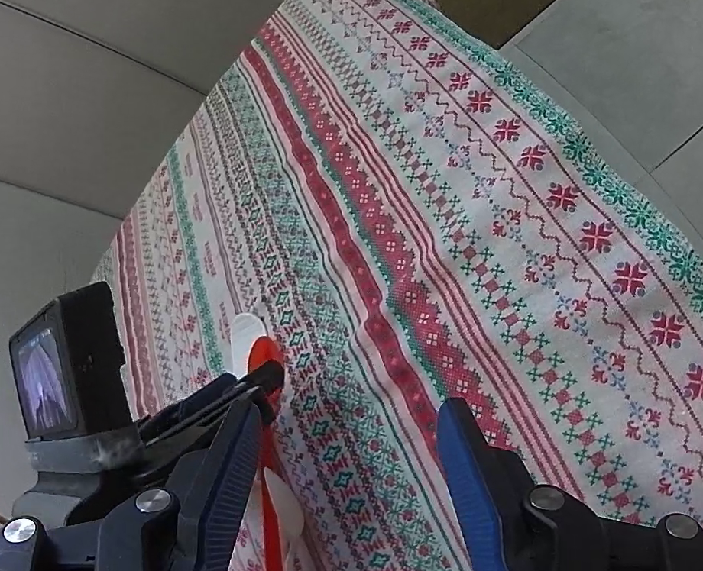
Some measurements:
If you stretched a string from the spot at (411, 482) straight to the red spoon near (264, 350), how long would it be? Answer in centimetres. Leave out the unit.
14.8

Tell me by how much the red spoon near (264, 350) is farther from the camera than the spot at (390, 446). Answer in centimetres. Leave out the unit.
8.1

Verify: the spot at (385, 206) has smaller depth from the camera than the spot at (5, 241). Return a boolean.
True

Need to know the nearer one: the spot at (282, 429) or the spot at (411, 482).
spot at (411, 482)

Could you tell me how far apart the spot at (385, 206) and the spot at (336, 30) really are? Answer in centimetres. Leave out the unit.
19.5

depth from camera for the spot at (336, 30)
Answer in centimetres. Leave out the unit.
37.3

